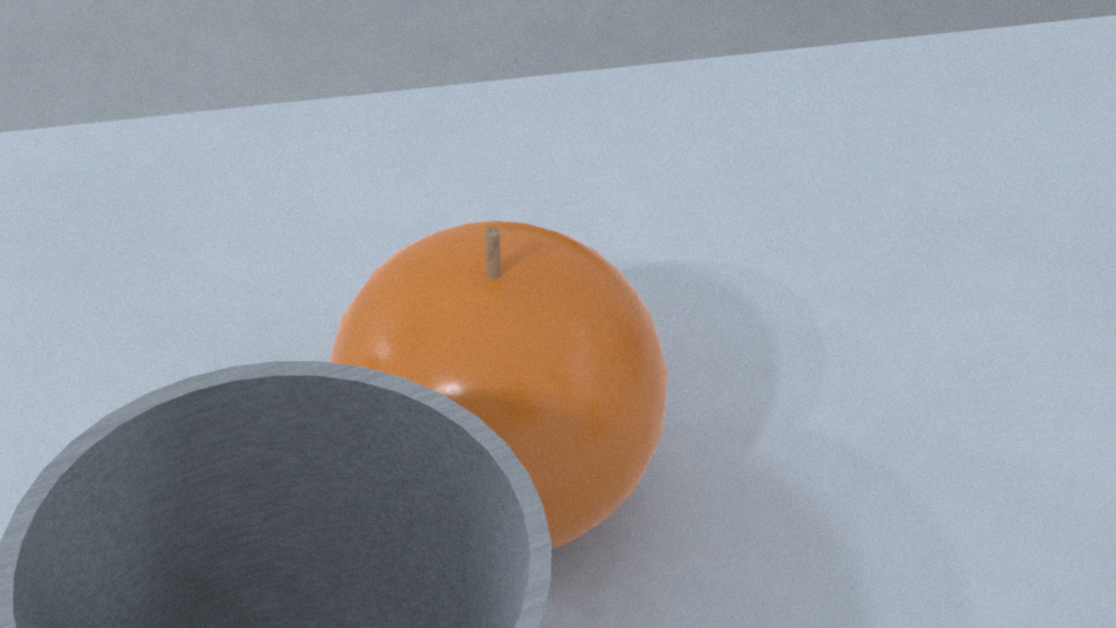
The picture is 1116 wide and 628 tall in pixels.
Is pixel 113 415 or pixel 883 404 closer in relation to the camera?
pixel 113 415

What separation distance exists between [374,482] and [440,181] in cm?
16.0

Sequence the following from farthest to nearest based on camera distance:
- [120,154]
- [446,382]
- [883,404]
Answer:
[120,154] → [883,404] → [446,382]

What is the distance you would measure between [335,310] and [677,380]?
0.074 metres

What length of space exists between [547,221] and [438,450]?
0.517 ft

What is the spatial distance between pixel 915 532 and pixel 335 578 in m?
0.121

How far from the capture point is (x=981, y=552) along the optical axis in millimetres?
407

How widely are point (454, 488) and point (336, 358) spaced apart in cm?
7.1

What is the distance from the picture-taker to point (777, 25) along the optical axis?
154.4 cm

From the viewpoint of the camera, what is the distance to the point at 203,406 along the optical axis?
12.72 inches

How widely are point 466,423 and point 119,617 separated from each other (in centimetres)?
6.3

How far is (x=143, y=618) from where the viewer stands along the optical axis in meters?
0.335

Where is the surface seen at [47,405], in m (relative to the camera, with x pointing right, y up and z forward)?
(-0.102, -0.018, 0.435)

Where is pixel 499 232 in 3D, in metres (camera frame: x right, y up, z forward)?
(-0.010, 0.014, 0.371)

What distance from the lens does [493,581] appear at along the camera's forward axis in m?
0.322

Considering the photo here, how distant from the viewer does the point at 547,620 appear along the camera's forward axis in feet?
1.300

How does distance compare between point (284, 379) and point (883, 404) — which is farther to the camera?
point (883, 404)

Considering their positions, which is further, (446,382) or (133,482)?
(446,382)

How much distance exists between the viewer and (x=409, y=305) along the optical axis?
37.7 cm

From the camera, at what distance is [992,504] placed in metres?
0.416

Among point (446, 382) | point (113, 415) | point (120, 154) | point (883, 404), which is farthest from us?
point (120, 154)

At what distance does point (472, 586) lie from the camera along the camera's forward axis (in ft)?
1.082

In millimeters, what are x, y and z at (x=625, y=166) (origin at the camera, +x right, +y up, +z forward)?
(15, 33, 486)
